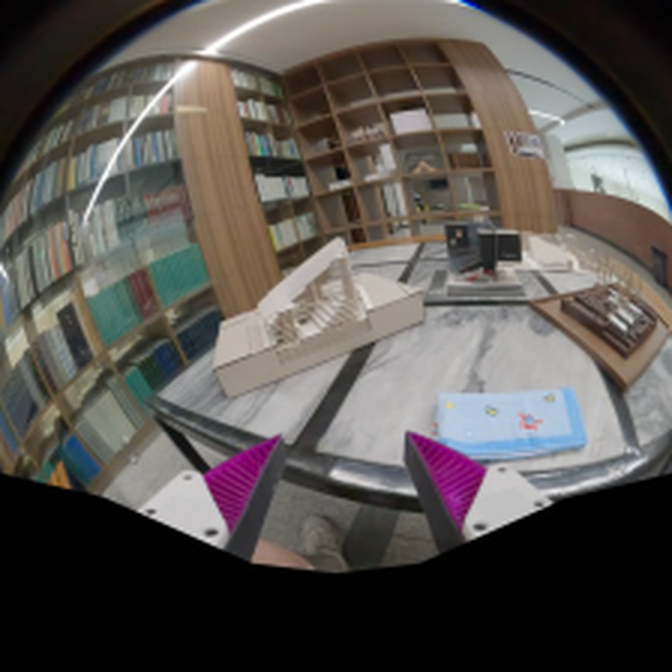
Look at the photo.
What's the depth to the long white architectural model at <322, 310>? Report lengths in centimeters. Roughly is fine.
Depth: 65 centimeters.
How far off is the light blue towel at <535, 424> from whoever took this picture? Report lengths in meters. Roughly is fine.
Maybe 0.28 meters.
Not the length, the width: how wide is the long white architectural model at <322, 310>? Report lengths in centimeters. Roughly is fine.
Approximately 23 centimeters.
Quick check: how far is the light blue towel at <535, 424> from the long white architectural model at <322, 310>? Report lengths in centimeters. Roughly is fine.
Roughly 53 centimeters.
